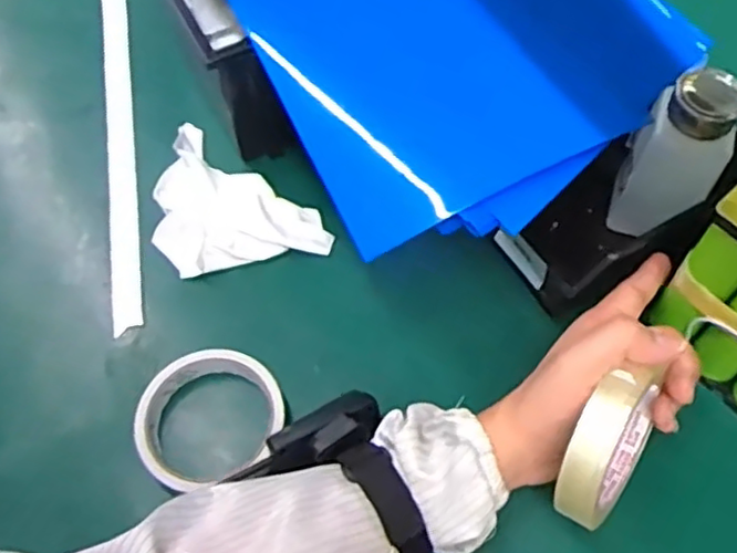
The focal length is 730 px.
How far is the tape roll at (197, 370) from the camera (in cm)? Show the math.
Endpoints: (143, 464), (265, 366)
Physical size ≈ 10.0 cm
Size in the image = √((265 - 143)² + (464 - 366)²) = 156 px
Depth = focal length · physical size / size in the image = 730 · 10.0 / 156 = 46.8 cm
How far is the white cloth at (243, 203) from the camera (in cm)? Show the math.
Endpoints: (151, 238), (335, 238)
Physical size ≈ 13.6 cm
Size in the image = 335 - 151 = 184 px
Depth = focal length · physical size / size in the image = 730 · 13.6 / 184 = 54.0 cm
